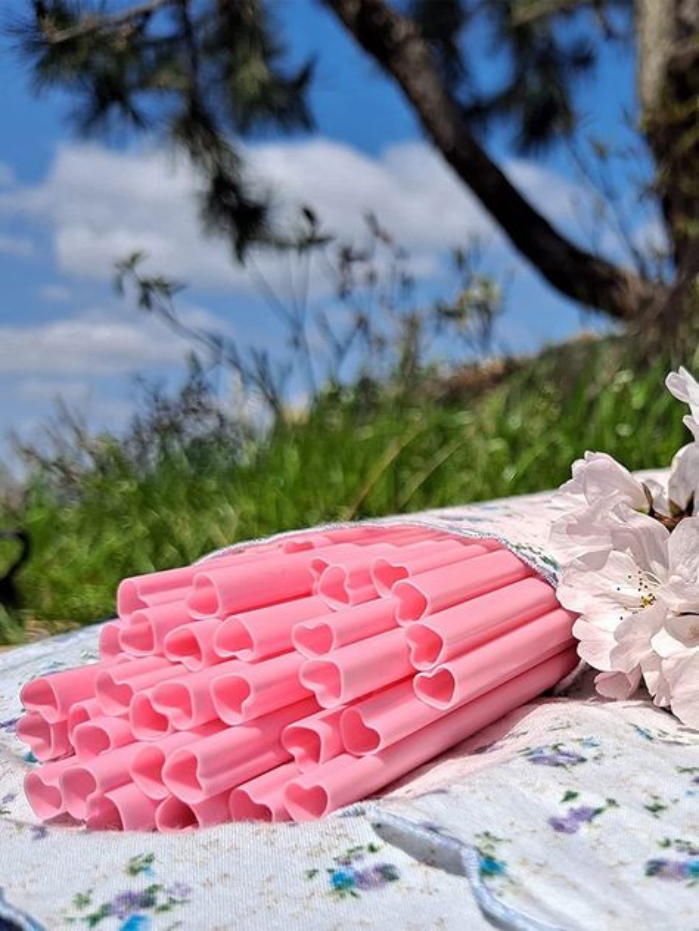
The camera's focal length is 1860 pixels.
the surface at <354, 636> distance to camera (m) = 0.370
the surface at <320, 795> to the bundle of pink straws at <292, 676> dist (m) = 0.027
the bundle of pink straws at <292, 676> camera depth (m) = 0.364
